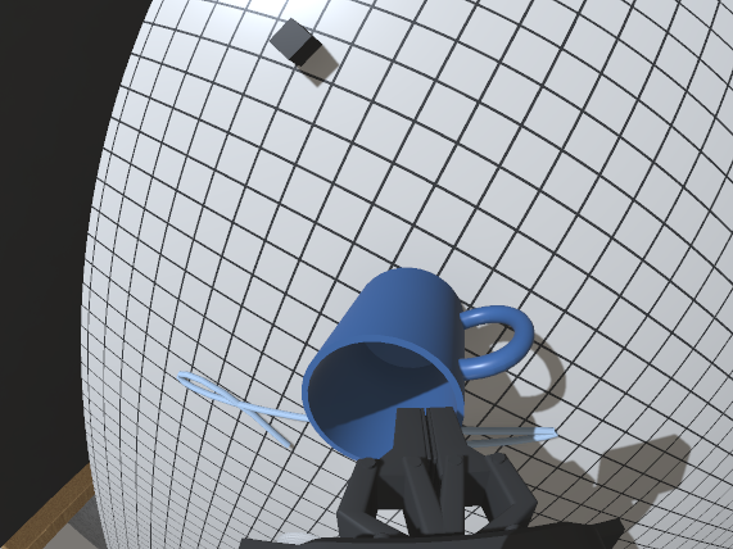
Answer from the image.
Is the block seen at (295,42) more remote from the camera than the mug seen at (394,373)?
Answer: nope
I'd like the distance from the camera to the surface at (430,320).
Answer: approximately 171 mm
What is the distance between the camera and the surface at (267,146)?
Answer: approximately 234 mm
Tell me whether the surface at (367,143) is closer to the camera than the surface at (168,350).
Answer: yep
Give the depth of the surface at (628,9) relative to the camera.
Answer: approximately 156 mm
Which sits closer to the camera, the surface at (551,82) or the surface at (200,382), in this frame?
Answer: the surface at (551,82)
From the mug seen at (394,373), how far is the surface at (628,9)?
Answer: approximately 277 mm
